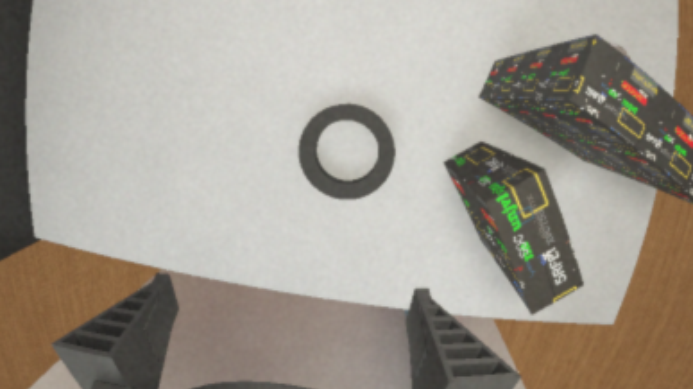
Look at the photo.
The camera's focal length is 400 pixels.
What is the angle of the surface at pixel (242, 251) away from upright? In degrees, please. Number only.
90
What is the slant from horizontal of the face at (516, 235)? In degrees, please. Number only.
0
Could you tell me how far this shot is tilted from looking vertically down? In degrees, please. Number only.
14
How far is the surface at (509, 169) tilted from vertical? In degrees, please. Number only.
0
